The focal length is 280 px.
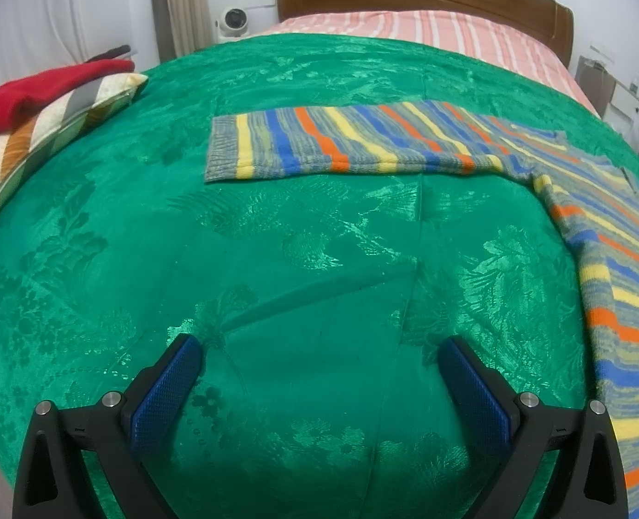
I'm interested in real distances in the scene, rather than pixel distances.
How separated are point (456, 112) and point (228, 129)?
0.224 m

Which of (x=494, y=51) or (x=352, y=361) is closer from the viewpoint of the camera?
(x=352, y=361)

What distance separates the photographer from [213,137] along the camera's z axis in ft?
0.647

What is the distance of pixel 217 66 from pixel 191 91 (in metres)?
0.175

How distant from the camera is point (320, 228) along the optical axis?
0.133 m

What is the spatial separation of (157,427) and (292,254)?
8.7 centimetres

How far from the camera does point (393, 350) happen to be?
9.4 centimetres

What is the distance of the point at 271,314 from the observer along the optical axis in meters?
0.104

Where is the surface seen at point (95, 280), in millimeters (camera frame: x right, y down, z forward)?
(-114, 11, 111)

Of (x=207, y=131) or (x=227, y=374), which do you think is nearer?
(x=227, y=374)

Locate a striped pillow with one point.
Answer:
[45,136]

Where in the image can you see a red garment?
[41,91]

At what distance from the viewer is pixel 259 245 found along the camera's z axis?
12.5 centimetres

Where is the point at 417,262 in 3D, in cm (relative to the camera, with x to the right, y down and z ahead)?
(4.3, 0.2, 11.9)

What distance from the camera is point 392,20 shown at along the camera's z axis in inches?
41.32

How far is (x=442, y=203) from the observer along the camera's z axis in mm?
148

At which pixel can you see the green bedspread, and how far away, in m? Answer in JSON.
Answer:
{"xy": [275, 238], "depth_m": 0.128}

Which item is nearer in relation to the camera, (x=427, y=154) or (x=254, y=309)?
(x=254, y=309)

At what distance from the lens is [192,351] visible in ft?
0.289

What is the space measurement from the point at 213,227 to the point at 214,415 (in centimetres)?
8.9
